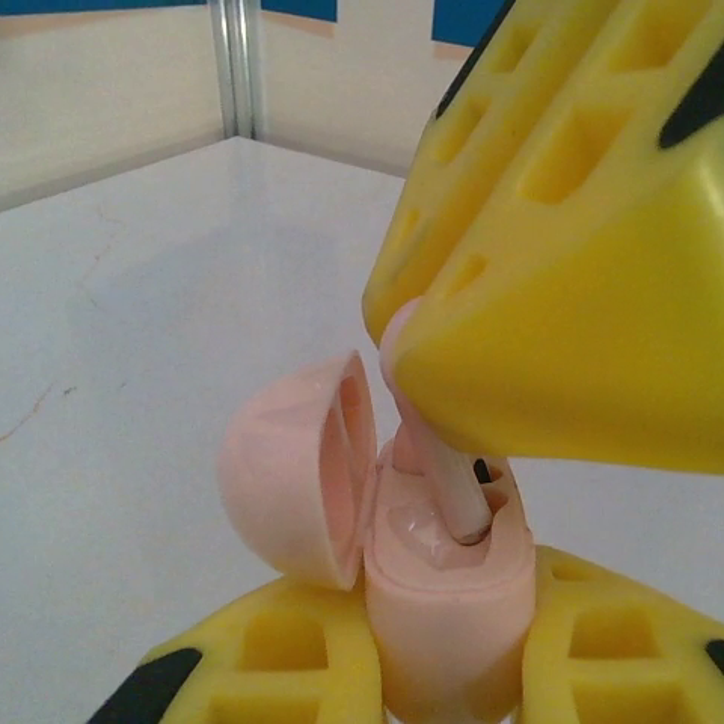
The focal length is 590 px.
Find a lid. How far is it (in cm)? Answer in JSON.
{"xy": [297, 459], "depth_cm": 6.2}
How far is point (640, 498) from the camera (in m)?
0.292
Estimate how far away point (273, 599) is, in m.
0.071
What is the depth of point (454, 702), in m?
0.065
